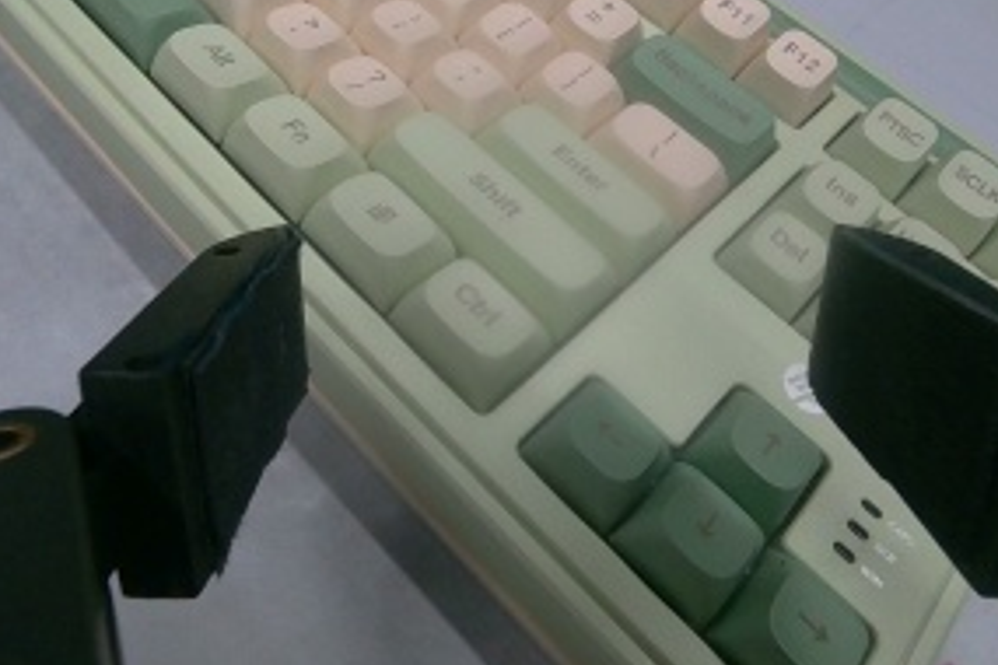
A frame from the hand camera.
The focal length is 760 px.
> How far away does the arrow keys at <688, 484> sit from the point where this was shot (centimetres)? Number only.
11.5
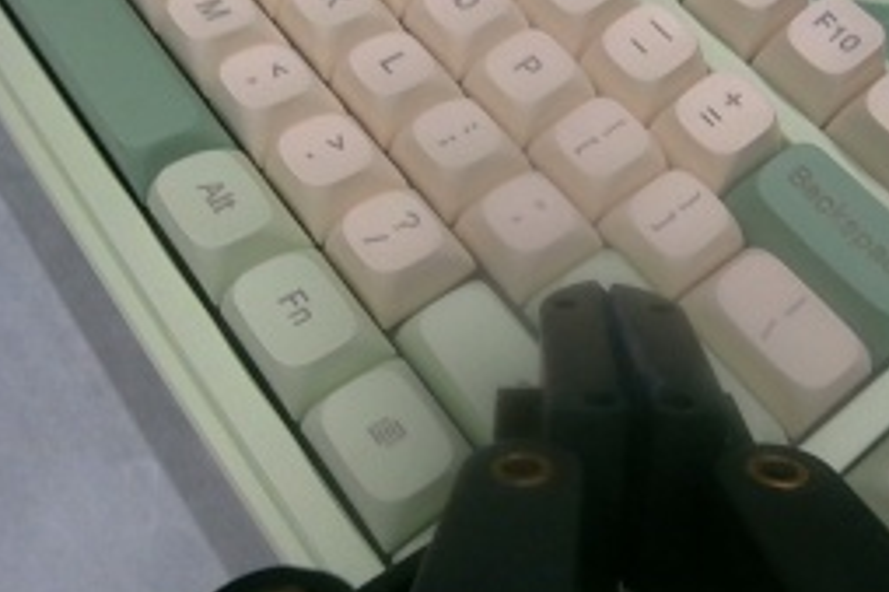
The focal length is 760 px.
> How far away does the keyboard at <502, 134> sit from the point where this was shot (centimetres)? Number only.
12.6
